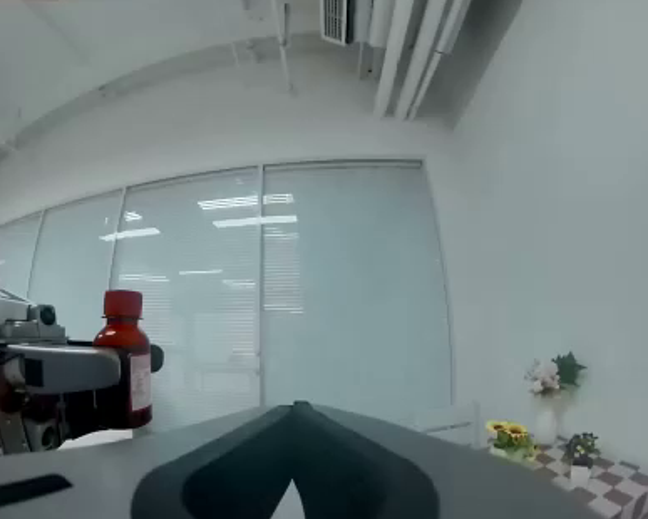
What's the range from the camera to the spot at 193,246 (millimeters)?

1427 millimeters.

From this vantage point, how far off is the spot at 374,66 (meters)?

It's about 1.764 meters away.

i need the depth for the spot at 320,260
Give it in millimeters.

About 1436 millimeters from the camera.

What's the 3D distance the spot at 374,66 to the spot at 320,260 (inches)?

64.3 inches

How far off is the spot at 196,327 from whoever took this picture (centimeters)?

The depth is 129.7 centimeters.

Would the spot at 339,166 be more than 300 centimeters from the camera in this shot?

no

